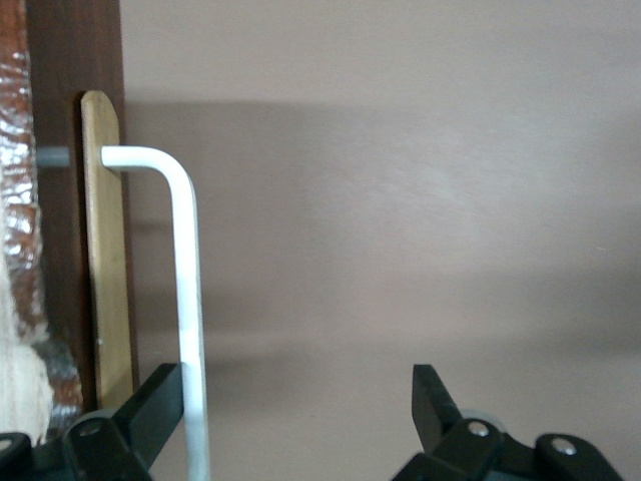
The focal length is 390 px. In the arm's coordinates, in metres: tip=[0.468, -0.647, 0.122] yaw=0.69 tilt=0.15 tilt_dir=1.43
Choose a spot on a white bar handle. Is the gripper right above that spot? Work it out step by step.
White bar handle: at (118, 157)
Where the gripper would land: (291, 330)
Gap right in the picture ≈ -0.064 m
Gap up in the picture ≈ 0.095 m
Picture right, in the arm's axes = (cos(yaw), sin(yaw)) = (cos(0.69), sin(0.69)) = (0.771, 0.637)
Picture up, in the arm's axes = (-sin(yaw), cos(yaw)) = (-0.637, 0.771)
Move = gap right * picture right + gap up * picture up = -0.064 * (0.771, 0.637) + 0.095 * (-0.637, 0.771) = (-0.110, 0.032) m
Goal = tip + move = (0.468, -0.647) + (-0.110, 0.032) = (0.358, -0.615) m
Distance to move = sqrt((-0.110)^2 + 0.032^2) = 0.115 m
Lined up (within 0.02 m)? 0.115 >= 0.02, so no
